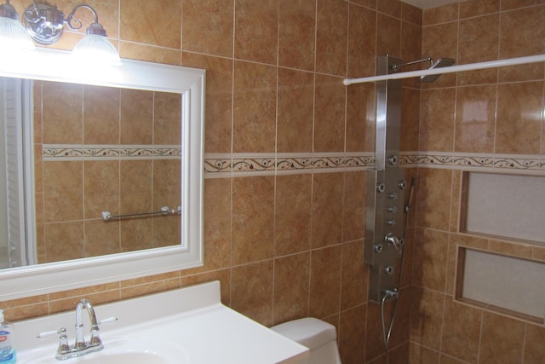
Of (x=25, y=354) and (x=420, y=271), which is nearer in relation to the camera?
(x=25, y=354)

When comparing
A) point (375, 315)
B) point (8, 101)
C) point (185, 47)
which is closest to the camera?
point (8, 101)

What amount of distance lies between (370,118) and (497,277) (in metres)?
1.22

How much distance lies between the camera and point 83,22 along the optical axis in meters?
1.44

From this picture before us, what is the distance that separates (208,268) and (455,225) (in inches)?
64.6

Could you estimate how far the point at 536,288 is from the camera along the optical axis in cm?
247

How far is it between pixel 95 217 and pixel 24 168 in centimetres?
28

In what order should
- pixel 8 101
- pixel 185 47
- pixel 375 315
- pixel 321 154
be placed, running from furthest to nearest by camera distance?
pixel 375 315 > pixel 321 154 > pixel 185 47 > pixel 8 101

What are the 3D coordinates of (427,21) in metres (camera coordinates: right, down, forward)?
(0.98, -1.01, 2.79)

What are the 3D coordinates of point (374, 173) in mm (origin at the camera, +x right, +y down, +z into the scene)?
(576, -48, 2514)

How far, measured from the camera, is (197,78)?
1.71 meters

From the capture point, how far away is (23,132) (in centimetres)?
138

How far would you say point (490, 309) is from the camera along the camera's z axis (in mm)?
2607

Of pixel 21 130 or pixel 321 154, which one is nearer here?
pixel 21 130

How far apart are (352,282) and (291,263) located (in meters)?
0.51

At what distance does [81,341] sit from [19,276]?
28cm

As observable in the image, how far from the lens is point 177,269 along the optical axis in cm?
174

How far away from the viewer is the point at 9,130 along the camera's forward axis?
134 centimetres

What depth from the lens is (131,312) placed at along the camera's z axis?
63.4 inches

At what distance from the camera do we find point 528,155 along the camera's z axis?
2420 millimetres

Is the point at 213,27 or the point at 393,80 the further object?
the point at 393,80

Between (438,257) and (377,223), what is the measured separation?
0.58 metres

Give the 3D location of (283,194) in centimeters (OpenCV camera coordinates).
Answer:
(5, 6, 210)
